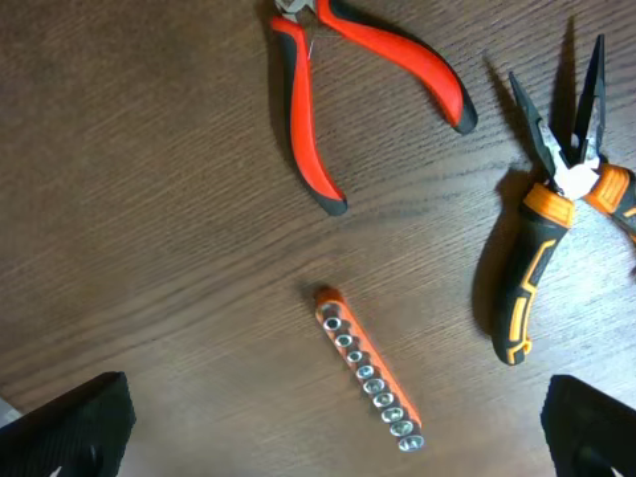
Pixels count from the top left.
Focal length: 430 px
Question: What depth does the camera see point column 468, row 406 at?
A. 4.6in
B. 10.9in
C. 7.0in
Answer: B

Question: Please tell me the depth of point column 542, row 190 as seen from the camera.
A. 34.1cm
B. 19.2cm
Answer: B

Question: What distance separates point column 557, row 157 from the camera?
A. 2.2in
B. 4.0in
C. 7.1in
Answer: C

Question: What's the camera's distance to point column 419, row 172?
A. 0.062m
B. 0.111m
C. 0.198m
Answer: C

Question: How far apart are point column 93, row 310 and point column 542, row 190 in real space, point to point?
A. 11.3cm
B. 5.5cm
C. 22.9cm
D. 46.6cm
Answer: C

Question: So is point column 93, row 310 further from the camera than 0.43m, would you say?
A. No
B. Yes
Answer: A

